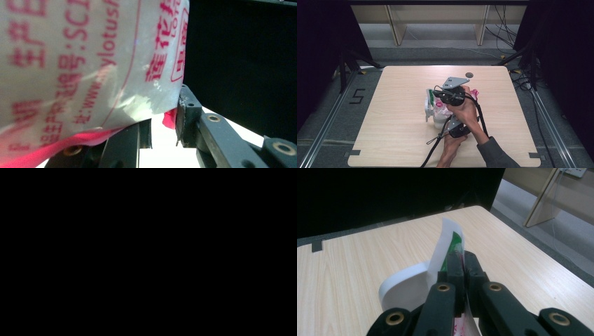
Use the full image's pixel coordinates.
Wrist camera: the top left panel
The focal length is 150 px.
How much extra distance from the camera does point (x=164, y=102) have compared with point (x=11, y=14)? A rough figure will do.
Relative to the camera, point (x=164, y=102) is deeper than point (x=11, y=14) by 4 centimeters.
Point (x=152, y=93) is how far from the camera? A rough figure will do.
The distance between the camera and point (x=152, y=93) comes out to 7 centimeters.
Point (x=195, y=124) — depth? A rough figure will do.
The depth of point (x=195, y=124) is 8 centimeters.
Need the closer of point (x=209, y=133) and point (x=20, y=22) to the camera.
Of point (x=209, y=133) and point (x=20, y=22), the camera is closer to point (x=20, y=22).
Tell me how far into the scene point (x=212, y=128) sits, measured from the camera. A rough figure will do.
Along the camera's viewing axis, point (x=212, y=128) is 7 centimeters out.
